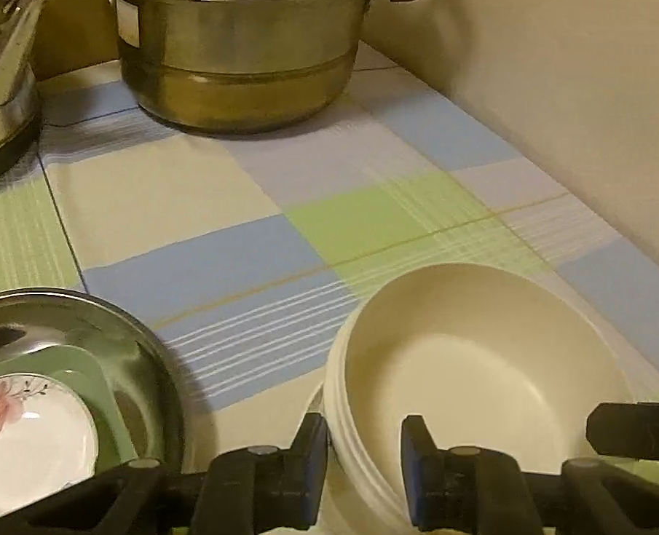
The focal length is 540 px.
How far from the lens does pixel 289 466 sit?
0.345ft

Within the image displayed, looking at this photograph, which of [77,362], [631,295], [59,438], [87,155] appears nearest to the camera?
[59,438]

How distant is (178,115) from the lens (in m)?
0.497

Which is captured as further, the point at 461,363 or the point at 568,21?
the point at 568,21

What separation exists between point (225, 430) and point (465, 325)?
164 millimetres

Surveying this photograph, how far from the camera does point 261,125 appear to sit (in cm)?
51.2

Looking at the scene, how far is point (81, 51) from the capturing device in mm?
581

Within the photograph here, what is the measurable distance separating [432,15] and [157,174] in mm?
402

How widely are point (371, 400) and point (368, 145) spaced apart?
38.4 centimetres

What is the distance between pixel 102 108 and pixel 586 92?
20.03 inches

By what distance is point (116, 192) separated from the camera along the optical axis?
17.44 inches

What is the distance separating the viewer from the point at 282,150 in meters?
0.514

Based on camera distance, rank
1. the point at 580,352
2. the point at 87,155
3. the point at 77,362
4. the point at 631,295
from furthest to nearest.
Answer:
the point at 87,155, the point at 631,295, the point at 77,362, the point at 580,352

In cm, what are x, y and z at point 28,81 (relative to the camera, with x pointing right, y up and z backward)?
(-29.6, 18.2, -44.9)

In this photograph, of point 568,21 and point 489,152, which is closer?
point 568,21

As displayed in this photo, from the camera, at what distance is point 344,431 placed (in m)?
0.149

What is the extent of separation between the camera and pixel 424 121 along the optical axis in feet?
1.940

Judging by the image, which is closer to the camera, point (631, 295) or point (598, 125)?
point (631, 295)

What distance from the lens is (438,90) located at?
2.181 feet

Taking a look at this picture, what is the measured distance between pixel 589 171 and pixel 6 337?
0.547 metres

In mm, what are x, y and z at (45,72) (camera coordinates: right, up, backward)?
(-349, 239, -567)

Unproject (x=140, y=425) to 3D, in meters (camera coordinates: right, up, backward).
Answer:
(-0.109, -0.088, -0.288)

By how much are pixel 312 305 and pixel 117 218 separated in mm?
180
